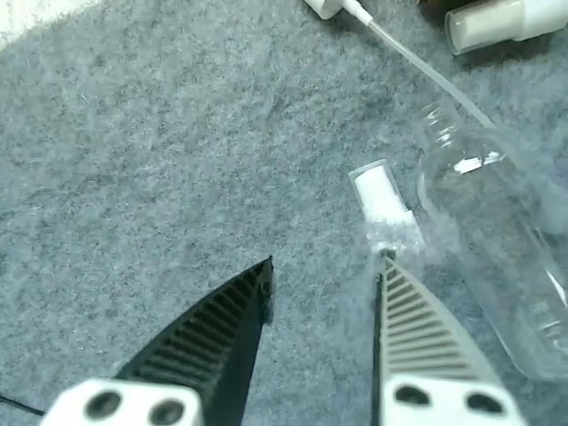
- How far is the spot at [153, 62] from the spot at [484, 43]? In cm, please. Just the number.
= 14.7
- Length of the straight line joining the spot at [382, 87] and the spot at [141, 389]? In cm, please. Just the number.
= 15.3
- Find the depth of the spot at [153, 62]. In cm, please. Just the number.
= 19.3
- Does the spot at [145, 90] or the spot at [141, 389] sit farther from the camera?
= spot at [145, 90]
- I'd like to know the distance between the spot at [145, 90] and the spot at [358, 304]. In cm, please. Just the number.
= 14.5
